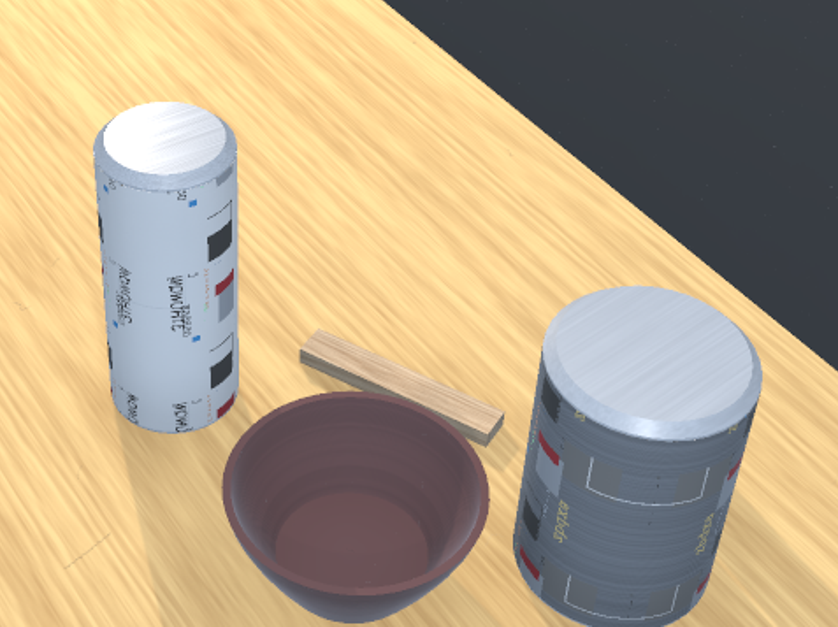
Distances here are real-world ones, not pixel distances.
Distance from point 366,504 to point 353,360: 3.1 inches
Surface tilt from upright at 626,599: 0°
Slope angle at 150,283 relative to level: 90°
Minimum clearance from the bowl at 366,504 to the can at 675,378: 0.5 inches
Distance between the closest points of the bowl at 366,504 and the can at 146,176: 1.5 inches
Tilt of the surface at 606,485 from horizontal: 90°
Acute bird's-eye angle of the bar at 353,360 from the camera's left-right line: 29°
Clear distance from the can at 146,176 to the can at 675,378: 5.0 inches
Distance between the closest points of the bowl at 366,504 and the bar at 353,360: 1.7 inches
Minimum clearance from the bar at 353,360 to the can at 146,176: 1.1 inches
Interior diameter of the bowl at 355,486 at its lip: 3.6 inches
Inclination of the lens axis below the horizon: 43°
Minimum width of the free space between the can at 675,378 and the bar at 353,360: 1.3 inches
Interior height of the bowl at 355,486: 1.4 inches
